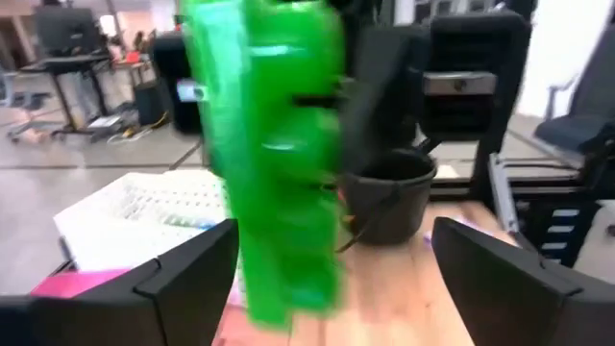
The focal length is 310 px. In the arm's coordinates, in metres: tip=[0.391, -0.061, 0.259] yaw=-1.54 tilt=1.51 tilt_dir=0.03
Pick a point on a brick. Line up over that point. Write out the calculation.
Brick: at (280, 164)
Going straight down, the gripper lands at: (338, 230)
Offset right in the picture ≈ -0.019 m
Offset up in the picture ≈ 0.002 m
Picture right, in the arm's axes = (cos(yaw), sin(yaw)) = (cos(-1.54), sin(-1.54)) = (0.031, -1.000)
Picture up, in the arm's axes = (-sin(yaw), cos(yaw)) = (1.000, 0.031)
Move = offset right × picture right + offset up × picture up = -0.019 × (0.031, -1.000) + 0.002 × (1.000, 0.031) = (0.001, 0.019) m
Target = tip + move = (0.391, -0.061) + (0.001, 0.019) = (0.392, -0.042) m
Distance to move = √(0.001² + 0.019²) = 0.019 m
Already lined up (within 0.02 m)? 0.019 < 0.02, so yes
